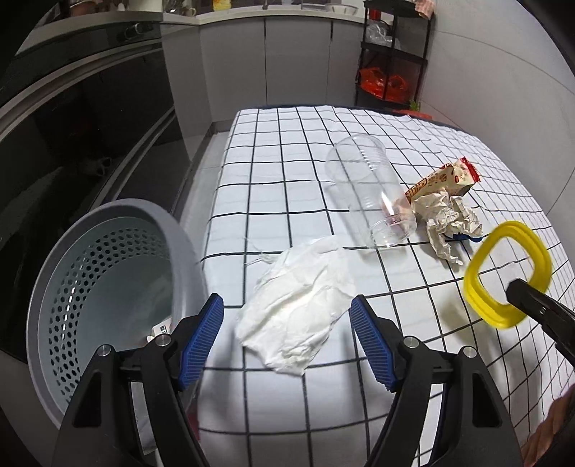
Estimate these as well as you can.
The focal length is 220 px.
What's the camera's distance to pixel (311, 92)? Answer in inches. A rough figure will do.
Depth: 43 in.
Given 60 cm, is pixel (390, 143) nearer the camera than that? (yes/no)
yes
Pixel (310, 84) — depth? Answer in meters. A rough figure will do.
The camera is 1.04 m from pixel (310, 84).
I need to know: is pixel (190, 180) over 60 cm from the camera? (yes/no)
yes
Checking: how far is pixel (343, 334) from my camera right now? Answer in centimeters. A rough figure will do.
14 cm.
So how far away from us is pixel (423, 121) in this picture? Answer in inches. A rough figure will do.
16 in.
